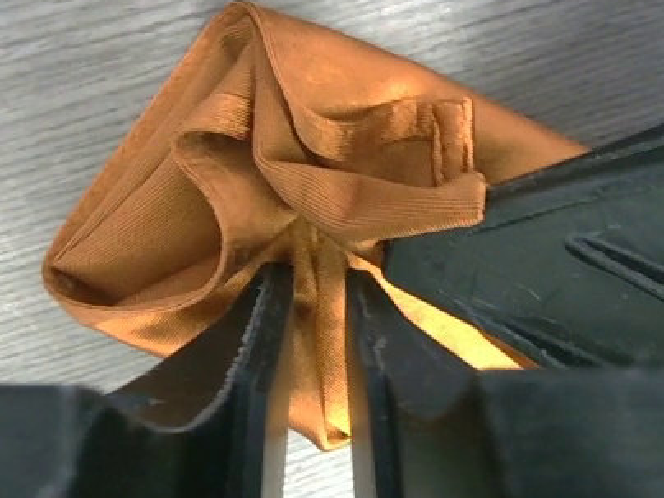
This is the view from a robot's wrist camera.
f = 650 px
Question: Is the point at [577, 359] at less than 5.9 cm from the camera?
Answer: no

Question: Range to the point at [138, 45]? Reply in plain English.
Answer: Estimated at 13.2 cm.

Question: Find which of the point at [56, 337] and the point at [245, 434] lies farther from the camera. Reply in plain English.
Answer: The point at [56, 337] sits farther back.

